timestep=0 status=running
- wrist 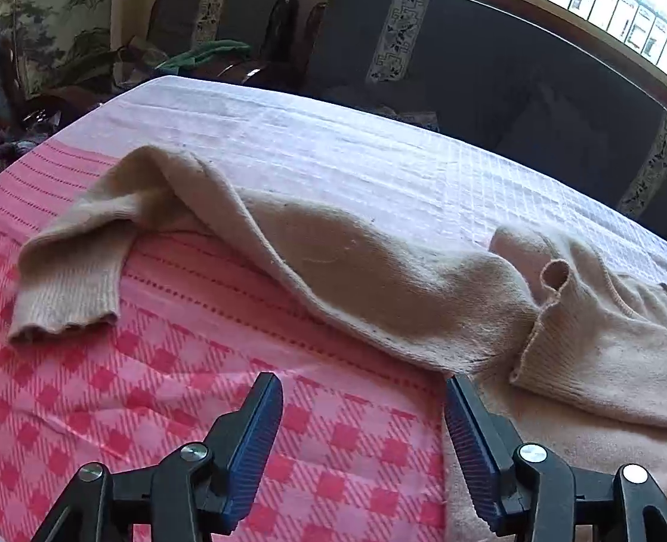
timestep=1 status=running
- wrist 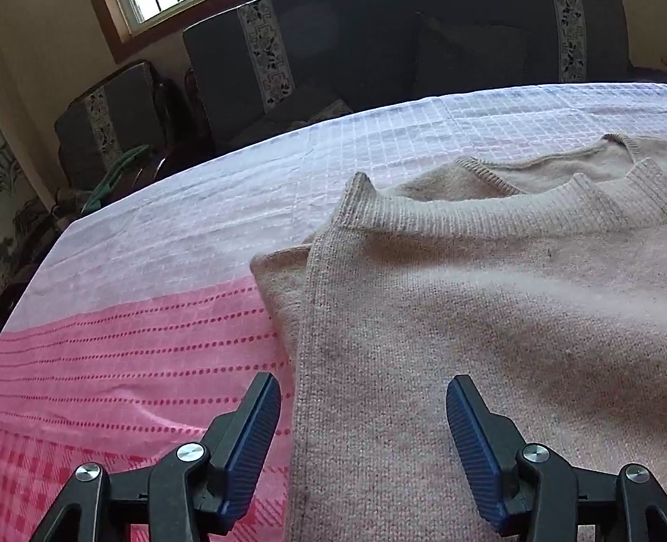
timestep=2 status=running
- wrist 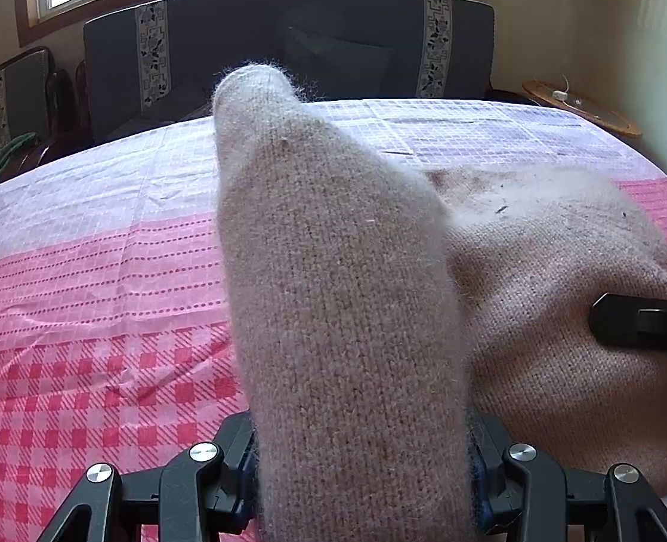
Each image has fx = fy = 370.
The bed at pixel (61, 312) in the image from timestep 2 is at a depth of 23.9 centimetres.
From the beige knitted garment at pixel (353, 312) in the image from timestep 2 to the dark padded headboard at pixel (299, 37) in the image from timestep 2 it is 121.7 centimetres.
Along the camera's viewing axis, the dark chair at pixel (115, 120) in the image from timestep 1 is 112.8 centimetres out.
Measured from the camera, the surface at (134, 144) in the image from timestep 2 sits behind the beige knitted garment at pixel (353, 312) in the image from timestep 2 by 35.8 centimetres.
